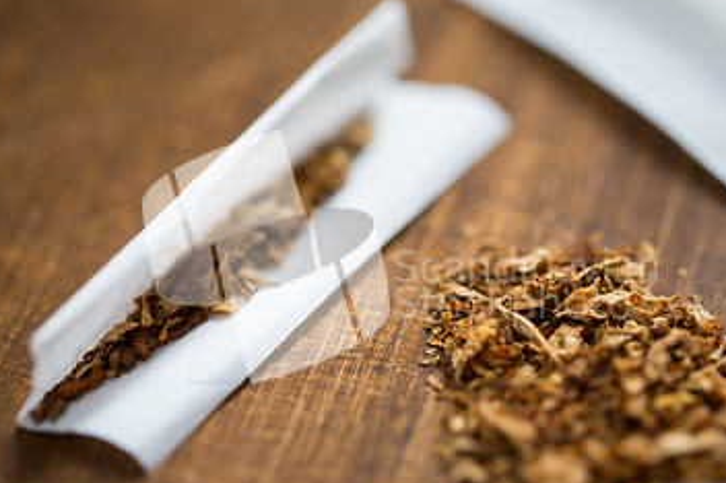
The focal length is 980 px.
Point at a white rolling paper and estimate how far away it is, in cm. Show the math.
Location: (372, 188)
Endpoints: (46, 432), (454, 85)
Size in the image = √((454 - 46)² + (432 - 85)²) = 536 px
Actual size ≈ 5.8 cm
Distance = focal length × actual size / size in the image = 980 × 5.8 / 536 = 10.6 cm
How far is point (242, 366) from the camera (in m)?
0.09
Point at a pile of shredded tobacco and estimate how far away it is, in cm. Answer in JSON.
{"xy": [588, 378], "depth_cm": 8.9}
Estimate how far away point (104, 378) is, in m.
0.09
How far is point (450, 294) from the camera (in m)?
0.10
